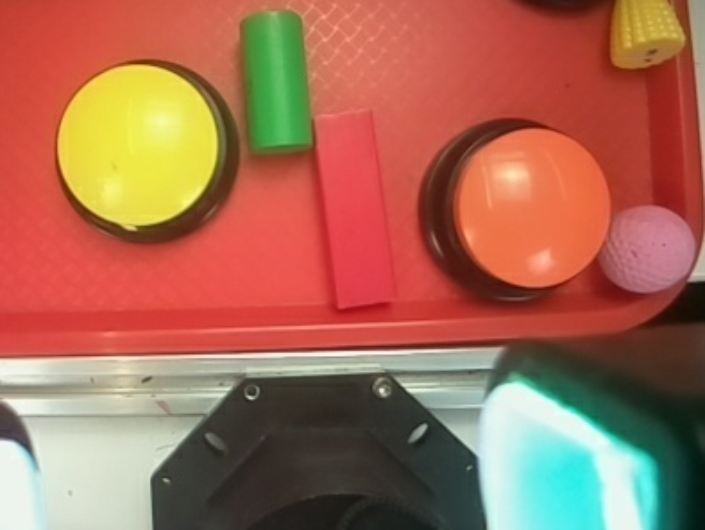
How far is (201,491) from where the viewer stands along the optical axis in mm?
265

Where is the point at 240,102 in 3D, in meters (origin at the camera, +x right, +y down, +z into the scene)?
(-0.054, -0.079, 0.281)

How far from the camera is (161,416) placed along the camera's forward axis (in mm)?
278

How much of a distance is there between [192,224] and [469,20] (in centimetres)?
17.2

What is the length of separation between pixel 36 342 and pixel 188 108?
130 millimetres

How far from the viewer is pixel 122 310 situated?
27.6 centimetres

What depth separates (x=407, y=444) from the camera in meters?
0.278

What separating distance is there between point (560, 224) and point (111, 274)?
0.209 meters

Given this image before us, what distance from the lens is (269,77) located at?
0.838ft

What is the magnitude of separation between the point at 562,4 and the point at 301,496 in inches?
10.27

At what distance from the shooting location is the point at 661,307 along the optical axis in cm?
30.2

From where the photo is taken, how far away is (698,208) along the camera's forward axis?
0.308 m

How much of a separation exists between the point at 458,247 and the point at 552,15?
0.134m

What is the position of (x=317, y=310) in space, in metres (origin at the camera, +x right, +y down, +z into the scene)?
(-0.016, 0.022, 0.287)

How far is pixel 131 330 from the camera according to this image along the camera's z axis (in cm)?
26.8

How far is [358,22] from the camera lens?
0.289 meters

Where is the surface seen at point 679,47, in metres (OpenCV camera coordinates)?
(0.160, -0.105, 0.293)

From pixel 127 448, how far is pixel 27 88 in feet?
0.600
